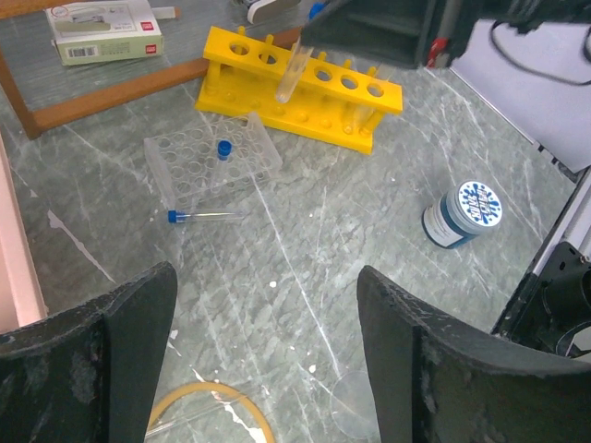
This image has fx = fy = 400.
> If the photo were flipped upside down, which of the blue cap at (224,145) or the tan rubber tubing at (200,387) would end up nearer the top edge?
The tan rubber tubing.
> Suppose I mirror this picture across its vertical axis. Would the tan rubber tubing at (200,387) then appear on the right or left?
Right.
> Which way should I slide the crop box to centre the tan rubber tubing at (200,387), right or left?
Left.
